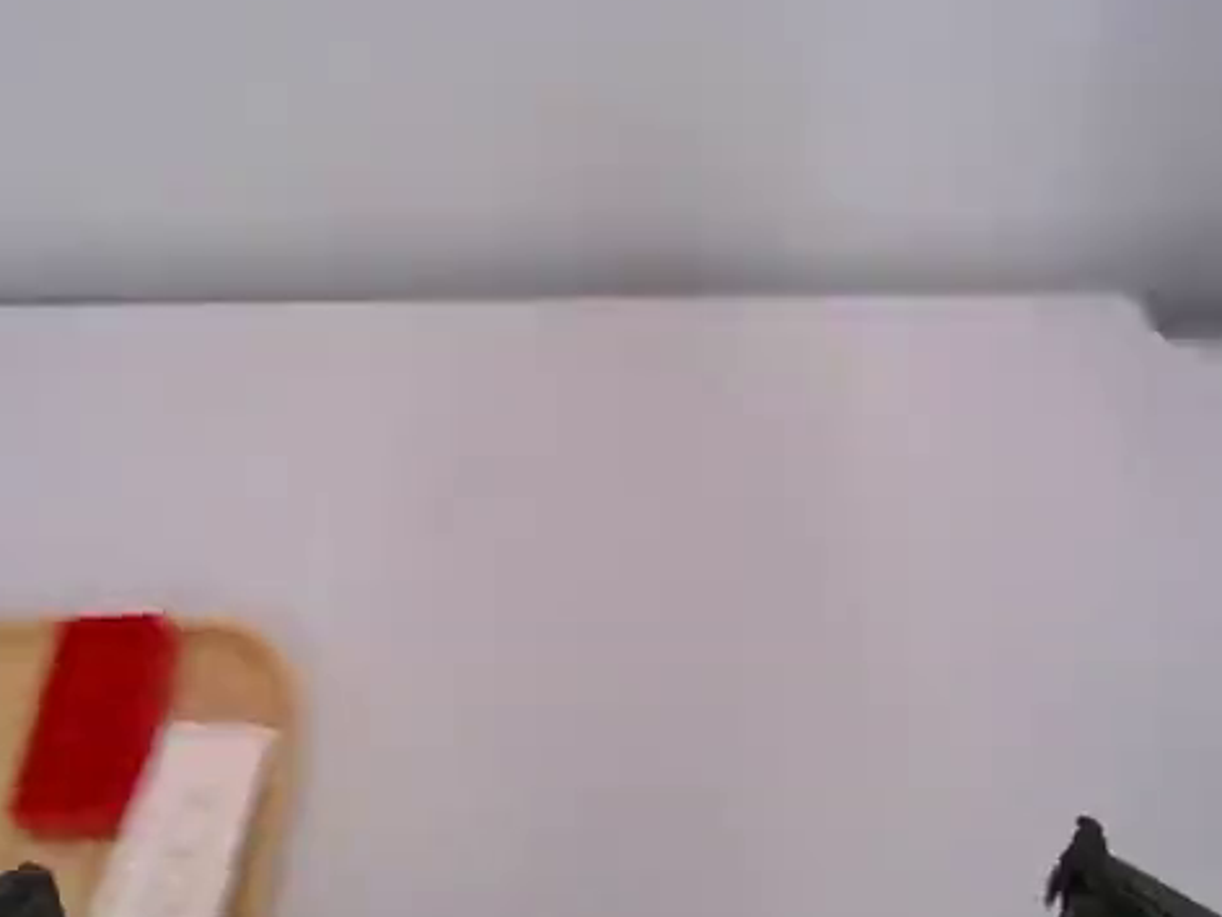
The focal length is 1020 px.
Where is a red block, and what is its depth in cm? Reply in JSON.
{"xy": [99, 729], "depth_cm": 29.0}
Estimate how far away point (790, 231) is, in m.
0.43
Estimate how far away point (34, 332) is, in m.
0.43
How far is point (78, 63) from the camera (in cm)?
37.5
